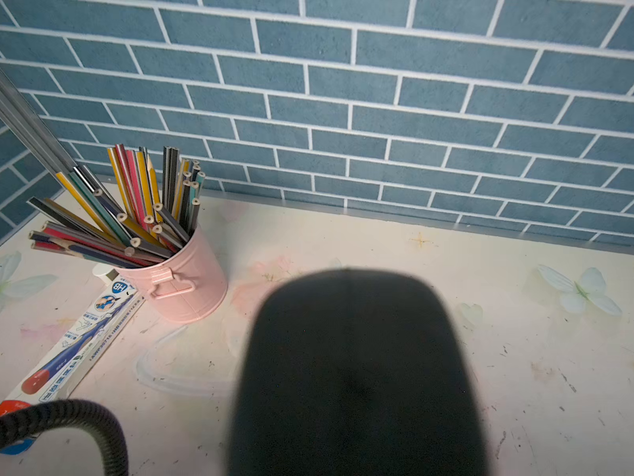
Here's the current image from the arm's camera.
I want the depth gap: how far behind the spot at pixel [96, 192] is the spot at pixel [35, 73]? (Unit: millimeters) -> It's 176 mm farther away.
I want the depth gap: how far behind the spot at pixel [541, 105] is the spot at pixel [505, 155]? (Unit: millimeters) -> It's 55 mm farther away.
If I'm looking through this camera, how far away is the spot at pixel [265, 88]? (Unit: millimeters) -> About 403 mm.
Tell me how far into the scene the spot at pixel [529, 252] sits, measured from the camera. (Unit: millimeters) -> I'd say 422 mm.
Give me the depth of the spot at pixel [596, 166]. (Unit: millimeters) -> Maybe 362 mm.
How far are the spot at pixel [35, 73] and the spot at pixel [505, 155] from each other? (Unit: millimeters) -> About 740 mm, straight-line.
